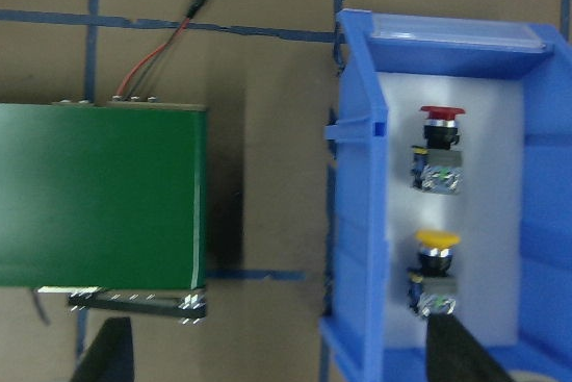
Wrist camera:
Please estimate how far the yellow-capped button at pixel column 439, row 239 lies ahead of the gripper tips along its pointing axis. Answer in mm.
Roughly 262 millimetres.
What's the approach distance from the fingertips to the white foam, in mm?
Roughly 300 millimetres.
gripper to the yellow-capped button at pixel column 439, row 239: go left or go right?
Right.
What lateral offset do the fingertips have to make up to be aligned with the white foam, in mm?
Right: 220 millimetres.
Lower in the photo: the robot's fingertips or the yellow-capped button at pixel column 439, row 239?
The robot's fingertips.
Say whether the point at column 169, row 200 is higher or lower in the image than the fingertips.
Higher.
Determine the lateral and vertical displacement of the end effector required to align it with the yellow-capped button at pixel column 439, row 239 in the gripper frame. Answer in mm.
Right: 161 millimetres / down: 49 millimetres.
